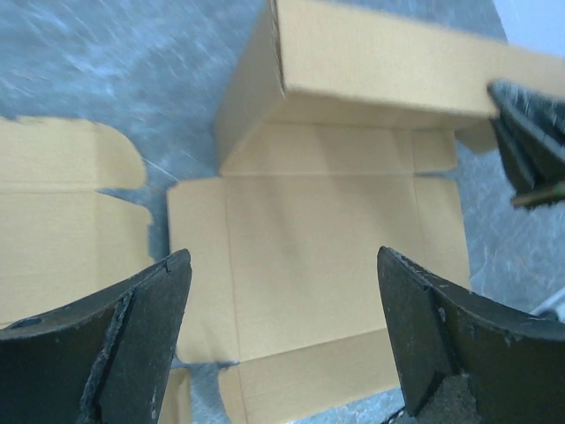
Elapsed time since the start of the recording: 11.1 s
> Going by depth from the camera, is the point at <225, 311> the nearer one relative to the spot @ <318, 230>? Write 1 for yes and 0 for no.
1
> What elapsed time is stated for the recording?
11.1 s
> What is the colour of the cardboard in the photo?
The cardboard is light brown.
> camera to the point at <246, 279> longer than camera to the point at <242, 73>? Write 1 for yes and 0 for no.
1
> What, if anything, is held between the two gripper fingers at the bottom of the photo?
Nothing is held between the two gripper fingers.
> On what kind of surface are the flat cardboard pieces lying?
On a speckled surface
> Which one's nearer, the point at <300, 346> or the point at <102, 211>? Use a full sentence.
Comparing how far the point at <300, 346> and the point at <102, 211> are from the camera, the nearer is the point at <102, 211>.
